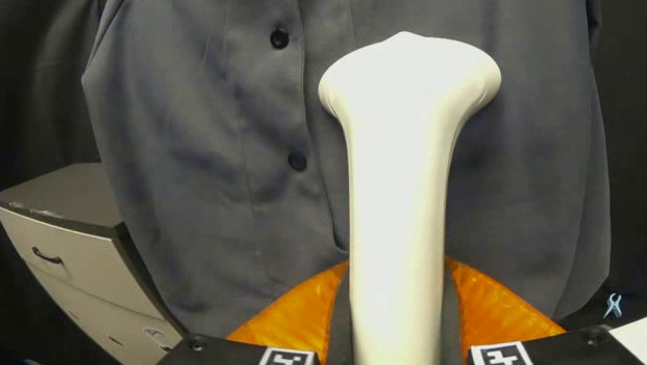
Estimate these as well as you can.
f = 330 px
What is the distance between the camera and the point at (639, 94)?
580 mm
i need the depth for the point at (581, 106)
152 mm
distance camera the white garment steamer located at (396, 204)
122 mm
